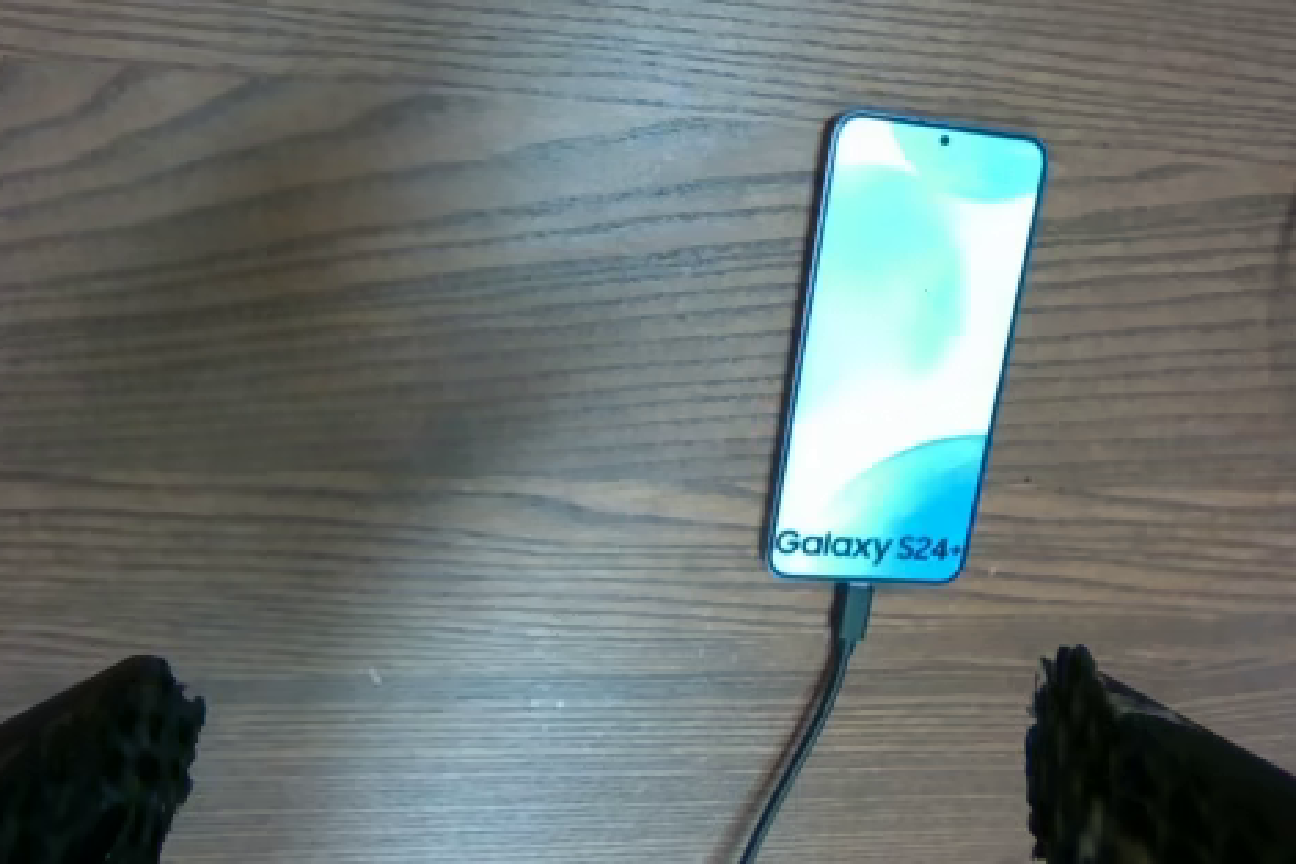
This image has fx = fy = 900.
Q1. length the phone at (928,210) please
Reply in plain English.
A1. 6.1 inches, roughly.

Q2. Give the depth of the phone at (928,210) relative to the camera. Reply in plain English.
A2. Estimated at 11.4 inches.

